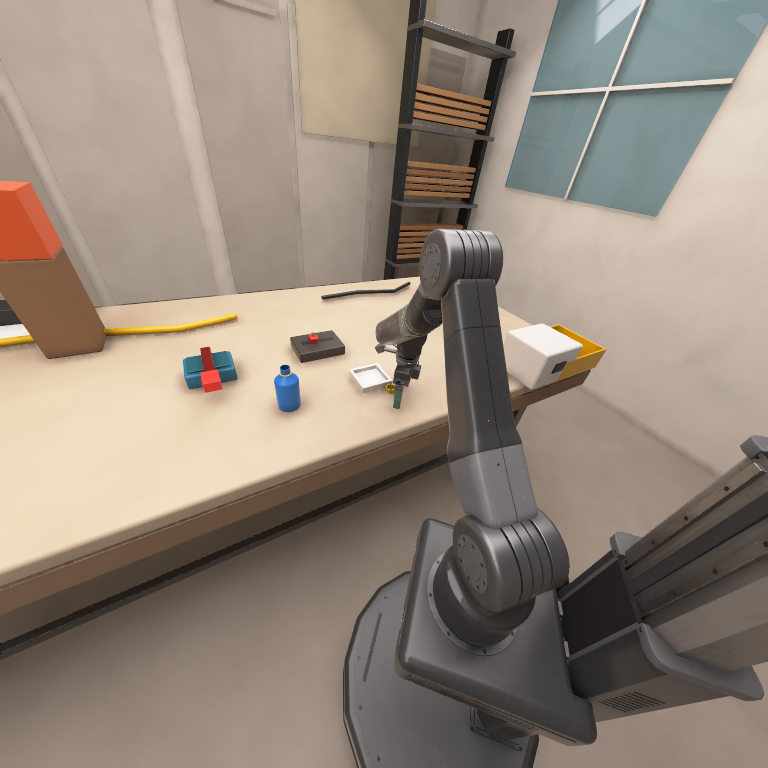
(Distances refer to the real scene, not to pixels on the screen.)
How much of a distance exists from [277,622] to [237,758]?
320mm

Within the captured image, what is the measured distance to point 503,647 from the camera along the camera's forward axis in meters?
0.495

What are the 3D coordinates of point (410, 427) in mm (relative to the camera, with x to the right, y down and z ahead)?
(77, 127, 885)

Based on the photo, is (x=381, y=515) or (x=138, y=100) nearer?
(x=381, y=515)

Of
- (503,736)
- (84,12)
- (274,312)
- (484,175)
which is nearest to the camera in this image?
(503,736)

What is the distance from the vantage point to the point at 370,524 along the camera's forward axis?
1.458 metres

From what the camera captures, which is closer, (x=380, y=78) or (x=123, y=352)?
(x=123, y=352)

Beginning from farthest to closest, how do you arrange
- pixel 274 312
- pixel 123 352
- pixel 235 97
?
pixel 235 97 > pixel 274 312 > pixel 123 352

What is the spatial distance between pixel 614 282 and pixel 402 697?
2.603m

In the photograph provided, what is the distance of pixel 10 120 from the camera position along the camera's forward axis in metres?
1.728

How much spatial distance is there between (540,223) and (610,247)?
2.004 feet

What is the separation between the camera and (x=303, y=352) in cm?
105.6

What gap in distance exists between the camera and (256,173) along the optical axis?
7.855 feet

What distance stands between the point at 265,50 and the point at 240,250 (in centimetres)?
131.7

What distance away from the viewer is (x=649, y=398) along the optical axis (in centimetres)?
213.8

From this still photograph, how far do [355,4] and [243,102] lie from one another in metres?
1.029

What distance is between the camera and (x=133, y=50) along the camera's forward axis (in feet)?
5.863

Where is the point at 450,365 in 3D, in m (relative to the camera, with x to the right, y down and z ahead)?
(0.100, -0.028, 0.458)

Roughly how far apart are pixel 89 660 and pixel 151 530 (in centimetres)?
87.3

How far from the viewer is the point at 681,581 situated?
0.346 metres

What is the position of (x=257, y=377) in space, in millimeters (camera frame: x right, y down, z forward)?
(-411, -21, 987)

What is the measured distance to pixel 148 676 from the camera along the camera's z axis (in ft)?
3.248
